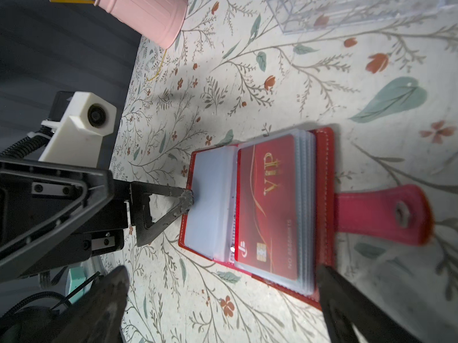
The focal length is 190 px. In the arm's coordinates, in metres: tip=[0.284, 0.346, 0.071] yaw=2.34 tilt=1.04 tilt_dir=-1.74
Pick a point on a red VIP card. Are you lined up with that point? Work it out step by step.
Red VIP card: at (267, 227)
Spot straight below the gripper: (273, 268)
Gap right in the picture: about -0.002 m
Gap up in the picture: about 0.023 m
Picture right, in the arm's axes = (cos(yaw), sin(yaw)) = (cos(2.34), sin(2.34)) = (-0.696, 0.718)
Picture up, in the arm's axes = (-sin(yaw), cos(yaw)) = (-0.718, -0.696)
Move = gap right * picture right + gap up * picture up = -0.002 * (-0.696, 0.718) + 0.023 * (-0.718, -0.696) = (-0.015, -0.017) m
New position = tip + move = (0.284, 0.346) + (-0.015, -0.017) = (0.269, 0.329) m
Distance to move = sqrt((-0.015)^2 + (-0.017)^2) = 0.023 m
Lined up (within 0.02 m)? 0.023 >= 0.02, so no
